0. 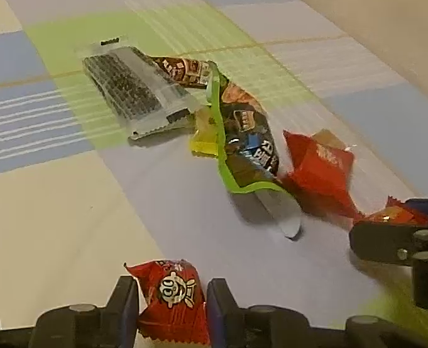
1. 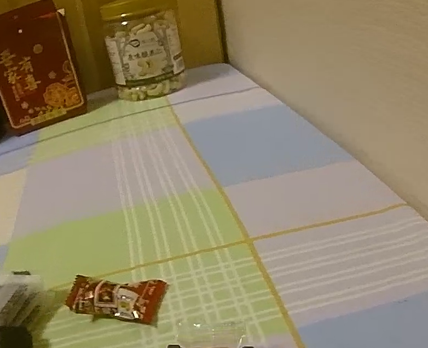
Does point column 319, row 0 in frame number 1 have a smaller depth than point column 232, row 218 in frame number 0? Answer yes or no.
No.
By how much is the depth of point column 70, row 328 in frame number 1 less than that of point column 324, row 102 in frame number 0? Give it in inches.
5.4
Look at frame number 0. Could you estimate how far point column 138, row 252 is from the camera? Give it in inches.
8.7
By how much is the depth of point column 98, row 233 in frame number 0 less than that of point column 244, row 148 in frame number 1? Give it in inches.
6.0
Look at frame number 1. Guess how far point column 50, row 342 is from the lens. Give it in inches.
8.0
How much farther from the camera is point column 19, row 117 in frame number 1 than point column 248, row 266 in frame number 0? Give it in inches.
11.0
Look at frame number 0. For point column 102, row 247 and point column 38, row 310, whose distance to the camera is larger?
point column 102, row 247
